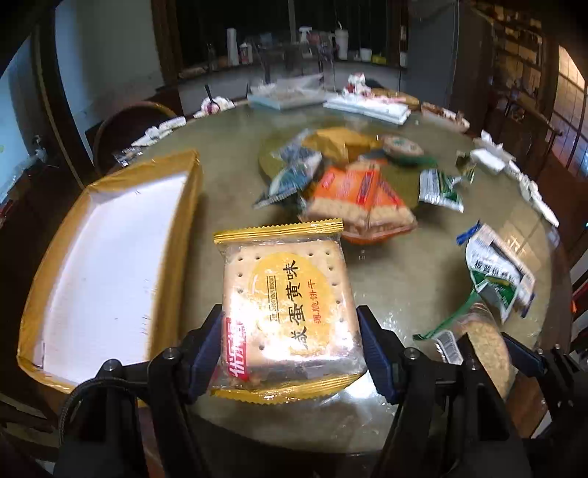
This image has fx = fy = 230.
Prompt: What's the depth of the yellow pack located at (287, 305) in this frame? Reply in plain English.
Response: Seen from the camera, the yellow pack located at (287, 305) lies at a depth of 112 mm.

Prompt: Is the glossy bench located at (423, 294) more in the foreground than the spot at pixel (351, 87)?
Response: Yes.

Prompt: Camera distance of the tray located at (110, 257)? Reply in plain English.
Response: Measured from the camera, the tray located at (110, 257) is 209 mm away.

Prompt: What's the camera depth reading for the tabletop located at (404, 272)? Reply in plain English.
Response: The z-distance from the camera to the tabletop located at (404, 272) is 226 mm.

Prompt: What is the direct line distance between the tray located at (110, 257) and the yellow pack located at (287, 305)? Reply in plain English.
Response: The direct distance between the tray located at (110, 257) and the yellow pack located at (287, 305) works out to 238 mm.

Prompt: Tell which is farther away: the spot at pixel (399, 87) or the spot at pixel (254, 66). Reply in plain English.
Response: As for the spot at pixel (399, 87) and the spot at pixel (254, 66), the farther away is the spot at pixel (399, 87).

